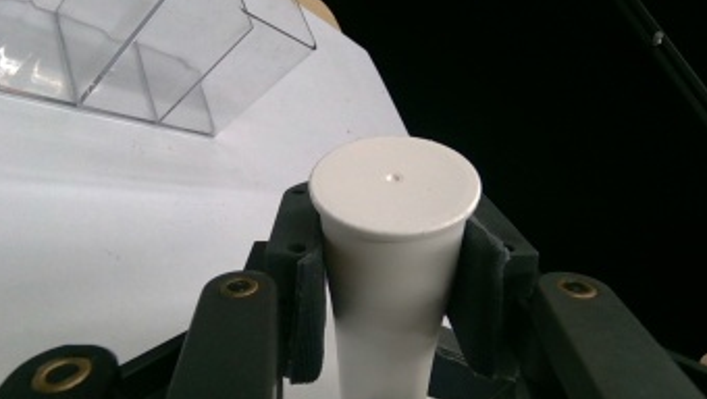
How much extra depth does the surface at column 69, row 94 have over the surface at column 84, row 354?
Around 144mm
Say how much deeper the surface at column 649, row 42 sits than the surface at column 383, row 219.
Around 859mm
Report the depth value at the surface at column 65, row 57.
Around 187mm
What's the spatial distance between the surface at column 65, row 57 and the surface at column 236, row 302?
Around 173mm
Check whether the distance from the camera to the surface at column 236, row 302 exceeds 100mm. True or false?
False
